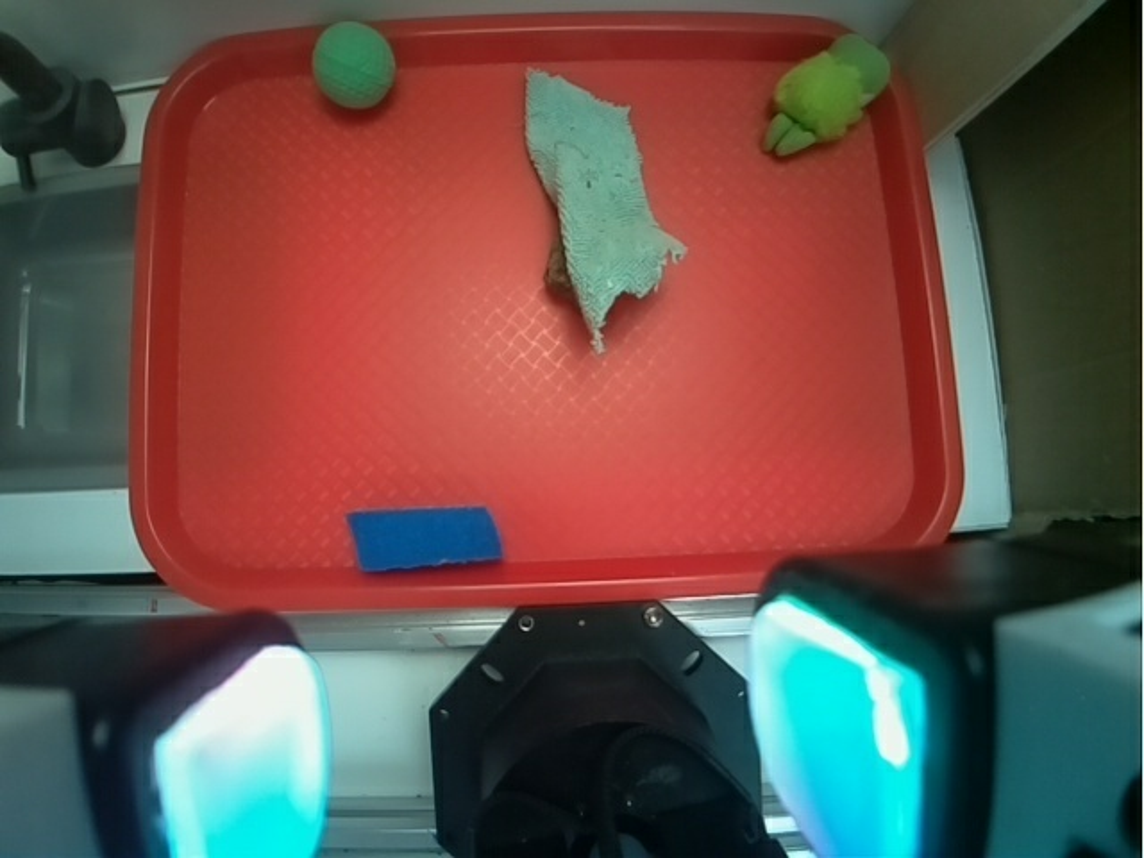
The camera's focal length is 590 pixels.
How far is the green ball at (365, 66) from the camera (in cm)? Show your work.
Physical size ≈ 4.1 cm
Endpoints: (313, 66), (395, 66)
Size in the image = 395 - 313 = 82 px
Distance = focal length * physical size / size in the image = 590 * 4.1 / 82 = 29.5 cm
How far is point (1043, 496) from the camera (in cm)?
27.5
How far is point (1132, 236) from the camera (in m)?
0.220
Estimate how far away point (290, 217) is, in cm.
29.8
